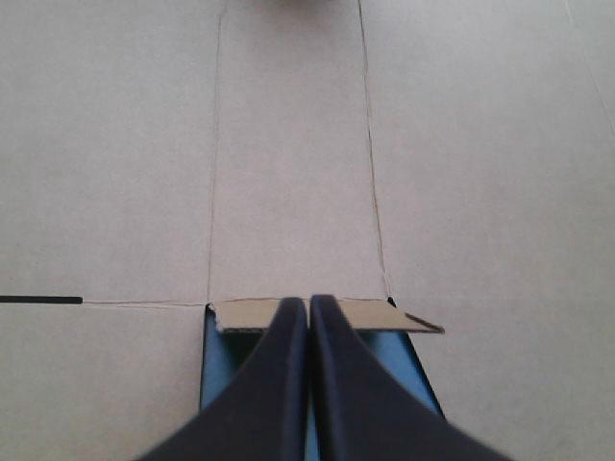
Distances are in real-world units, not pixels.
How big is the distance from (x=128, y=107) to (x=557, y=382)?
1.036 ft

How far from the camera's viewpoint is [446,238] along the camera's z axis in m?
0.303

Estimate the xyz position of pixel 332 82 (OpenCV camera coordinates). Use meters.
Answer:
(0.023, -0.096, 0.367)

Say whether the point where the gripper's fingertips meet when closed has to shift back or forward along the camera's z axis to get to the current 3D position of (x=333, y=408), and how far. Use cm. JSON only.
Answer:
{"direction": "back", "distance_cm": 5.0}

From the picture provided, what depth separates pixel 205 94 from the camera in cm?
34.5

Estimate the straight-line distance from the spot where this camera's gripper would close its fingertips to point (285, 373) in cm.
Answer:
3.9

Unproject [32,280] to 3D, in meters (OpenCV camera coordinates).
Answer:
(-0.147, 0.040, 0.260)

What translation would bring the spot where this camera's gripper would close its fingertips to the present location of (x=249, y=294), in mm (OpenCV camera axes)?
(-32, 18, 150)

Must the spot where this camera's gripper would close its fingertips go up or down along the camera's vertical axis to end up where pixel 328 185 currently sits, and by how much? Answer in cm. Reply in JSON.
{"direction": "up", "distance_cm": 4.6}

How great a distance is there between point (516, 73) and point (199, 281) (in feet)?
1.012

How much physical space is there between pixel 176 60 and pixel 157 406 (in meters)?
0.245

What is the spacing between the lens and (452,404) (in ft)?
0.820

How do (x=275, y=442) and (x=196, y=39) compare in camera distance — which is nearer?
(x=275, y=442)

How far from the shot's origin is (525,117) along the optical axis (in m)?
0.370

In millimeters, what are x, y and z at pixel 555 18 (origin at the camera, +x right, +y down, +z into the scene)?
(234, -175, 445)

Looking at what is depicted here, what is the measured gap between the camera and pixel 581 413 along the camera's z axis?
25.5cm

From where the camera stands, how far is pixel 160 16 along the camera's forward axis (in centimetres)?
38.4

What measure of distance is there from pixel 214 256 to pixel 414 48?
0.248 m

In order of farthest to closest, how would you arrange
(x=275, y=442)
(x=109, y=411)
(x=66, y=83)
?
(x=66, y=83) → (x=109, y=411) → (x=275, y=442)

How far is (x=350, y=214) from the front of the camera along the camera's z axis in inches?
11.99

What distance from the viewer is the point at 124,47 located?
0.361 metres

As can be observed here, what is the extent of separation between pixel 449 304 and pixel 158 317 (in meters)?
0.165

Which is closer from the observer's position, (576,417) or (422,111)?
(576,417)

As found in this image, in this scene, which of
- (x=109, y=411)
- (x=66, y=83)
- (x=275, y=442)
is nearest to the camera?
(x=275, y=442)

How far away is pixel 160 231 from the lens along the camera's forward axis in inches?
11.19

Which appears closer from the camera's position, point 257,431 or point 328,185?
point 257,431

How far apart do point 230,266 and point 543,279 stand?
0.191 metres
